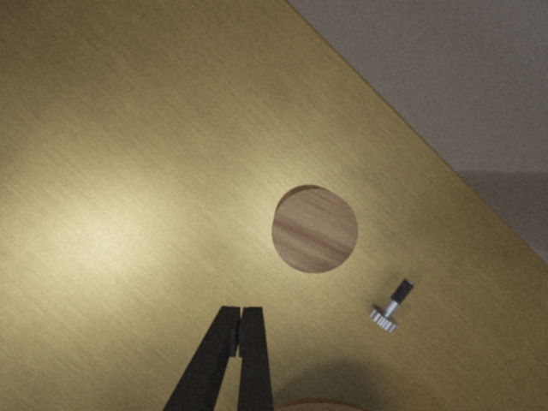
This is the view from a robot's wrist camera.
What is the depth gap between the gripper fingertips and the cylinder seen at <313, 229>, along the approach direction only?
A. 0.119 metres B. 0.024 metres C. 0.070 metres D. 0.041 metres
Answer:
B
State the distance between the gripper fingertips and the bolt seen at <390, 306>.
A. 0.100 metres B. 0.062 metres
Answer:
A
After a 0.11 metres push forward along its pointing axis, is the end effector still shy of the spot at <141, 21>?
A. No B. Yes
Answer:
A
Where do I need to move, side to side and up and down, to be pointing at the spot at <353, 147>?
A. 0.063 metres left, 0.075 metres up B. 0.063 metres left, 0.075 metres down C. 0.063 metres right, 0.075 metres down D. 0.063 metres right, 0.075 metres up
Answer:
D
